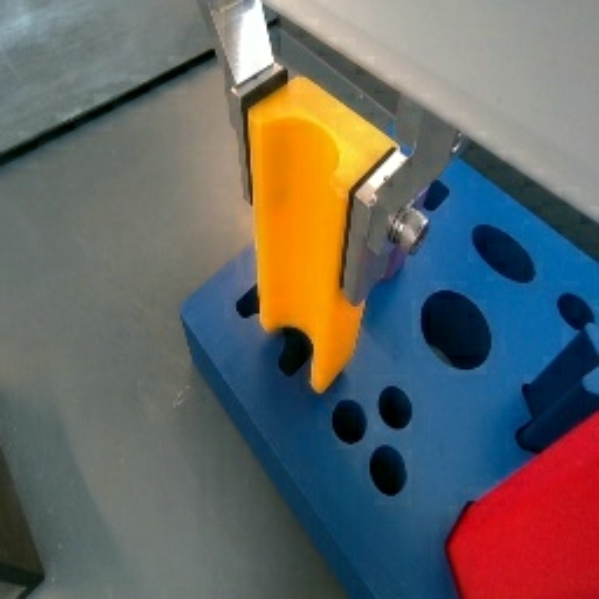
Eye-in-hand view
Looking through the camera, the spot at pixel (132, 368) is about 25.6 centimetres away.
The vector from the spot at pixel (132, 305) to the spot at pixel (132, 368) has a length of 4.2 centimetres.
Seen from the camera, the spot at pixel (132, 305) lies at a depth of 28.0 centimetres.
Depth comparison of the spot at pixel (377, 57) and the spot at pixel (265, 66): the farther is the spot at pixel (265, 66).
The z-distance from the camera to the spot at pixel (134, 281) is 29.0 centimetres.
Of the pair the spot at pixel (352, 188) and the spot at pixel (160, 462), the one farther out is the spot at pixel (160, 462).
